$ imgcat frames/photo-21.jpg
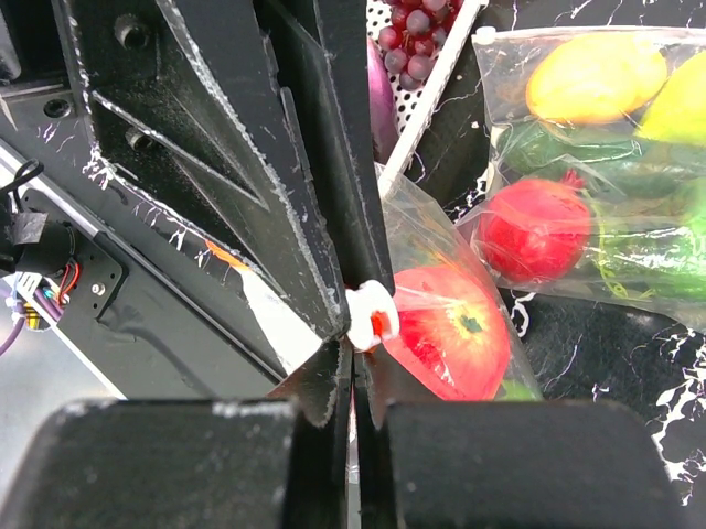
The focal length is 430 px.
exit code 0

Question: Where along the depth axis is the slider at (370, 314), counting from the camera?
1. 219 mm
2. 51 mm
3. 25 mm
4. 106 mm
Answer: 4.

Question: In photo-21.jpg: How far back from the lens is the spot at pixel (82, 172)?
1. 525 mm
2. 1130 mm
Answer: 1.

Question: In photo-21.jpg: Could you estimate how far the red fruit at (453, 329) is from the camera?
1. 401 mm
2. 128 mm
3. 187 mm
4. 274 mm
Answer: 3.

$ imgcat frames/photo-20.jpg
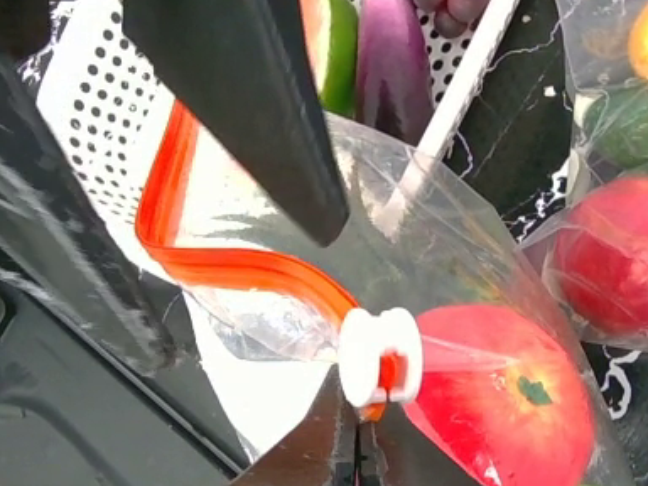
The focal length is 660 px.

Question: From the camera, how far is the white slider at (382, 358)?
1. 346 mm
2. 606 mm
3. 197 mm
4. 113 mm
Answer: 4.

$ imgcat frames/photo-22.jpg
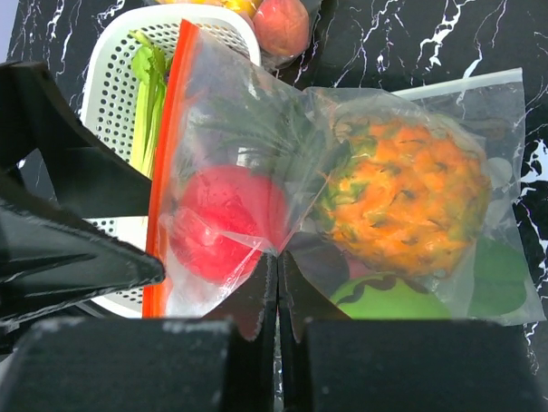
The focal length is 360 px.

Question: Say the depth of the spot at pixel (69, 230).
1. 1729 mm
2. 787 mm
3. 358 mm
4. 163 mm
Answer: 4.

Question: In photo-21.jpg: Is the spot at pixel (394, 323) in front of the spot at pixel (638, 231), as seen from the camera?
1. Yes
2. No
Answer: 1.

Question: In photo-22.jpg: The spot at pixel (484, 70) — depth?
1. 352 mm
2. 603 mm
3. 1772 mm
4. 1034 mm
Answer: 1.

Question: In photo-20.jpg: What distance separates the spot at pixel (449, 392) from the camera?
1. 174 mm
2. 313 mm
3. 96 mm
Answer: 1.

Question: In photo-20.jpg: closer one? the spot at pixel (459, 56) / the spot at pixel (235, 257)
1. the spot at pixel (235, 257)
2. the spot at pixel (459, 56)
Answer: 1.

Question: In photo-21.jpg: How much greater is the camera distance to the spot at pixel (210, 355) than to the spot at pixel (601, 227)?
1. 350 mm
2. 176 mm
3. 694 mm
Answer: 2.

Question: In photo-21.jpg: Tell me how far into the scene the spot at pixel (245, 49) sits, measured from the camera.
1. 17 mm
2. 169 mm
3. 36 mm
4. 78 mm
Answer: 4.

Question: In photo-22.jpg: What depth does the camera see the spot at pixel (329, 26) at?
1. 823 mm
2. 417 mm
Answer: 2.

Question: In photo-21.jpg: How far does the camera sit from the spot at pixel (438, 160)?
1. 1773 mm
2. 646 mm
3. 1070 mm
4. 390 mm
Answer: 4.

